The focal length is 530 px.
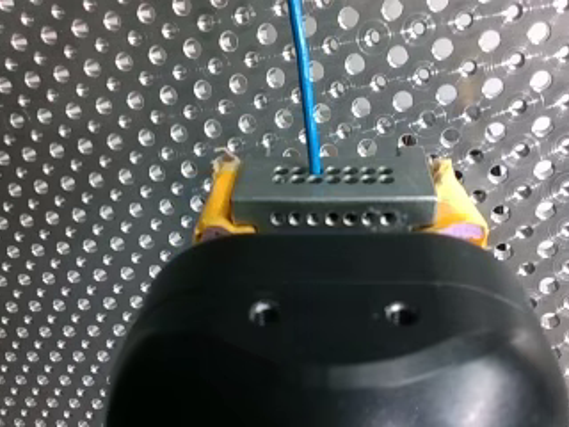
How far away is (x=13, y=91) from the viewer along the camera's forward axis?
31.3 cm

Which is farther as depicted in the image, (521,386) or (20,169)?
(20,169)

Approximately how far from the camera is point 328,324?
7.2 cm

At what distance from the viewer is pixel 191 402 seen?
7.0 cm

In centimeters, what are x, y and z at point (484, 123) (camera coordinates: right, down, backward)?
(9.2, -4.1, -24.2)

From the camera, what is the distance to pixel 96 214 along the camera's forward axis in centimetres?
32.7

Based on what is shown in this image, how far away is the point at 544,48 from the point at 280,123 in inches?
4.96

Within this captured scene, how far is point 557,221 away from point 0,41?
0.307 meters

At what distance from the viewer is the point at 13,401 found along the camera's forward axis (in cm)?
41.5

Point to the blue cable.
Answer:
(304, 80)

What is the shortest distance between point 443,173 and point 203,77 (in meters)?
0.180

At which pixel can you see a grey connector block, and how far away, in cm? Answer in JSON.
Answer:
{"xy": [335, 193], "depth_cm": 11.2}

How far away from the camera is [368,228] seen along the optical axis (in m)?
0.114

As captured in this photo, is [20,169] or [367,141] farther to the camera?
[20,169]

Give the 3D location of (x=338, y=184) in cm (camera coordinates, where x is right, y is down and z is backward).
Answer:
(1.2, -0.6, -11.5)

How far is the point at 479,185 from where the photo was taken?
0.253 m

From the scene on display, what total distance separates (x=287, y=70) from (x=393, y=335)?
209mm

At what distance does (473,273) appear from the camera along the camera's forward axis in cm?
8.1

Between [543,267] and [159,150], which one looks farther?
[159,150]
